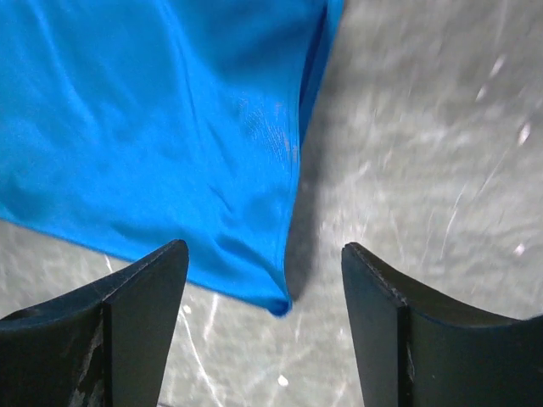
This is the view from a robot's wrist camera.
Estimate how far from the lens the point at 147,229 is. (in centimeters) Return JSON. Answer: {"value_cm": 32.2}
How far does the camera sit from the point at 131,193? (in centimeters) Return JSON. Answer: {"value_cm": 31.6}
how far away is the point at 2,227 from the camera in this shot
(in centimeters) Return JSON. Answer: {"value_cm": 42.4}
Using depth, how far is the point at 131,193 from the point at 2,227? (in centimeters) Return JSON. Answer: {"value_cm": 22.1}
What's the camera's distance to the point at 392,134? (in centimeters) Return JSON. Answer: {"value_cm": 22.2}
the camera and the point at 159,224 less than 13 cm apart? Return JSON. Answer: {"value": false}
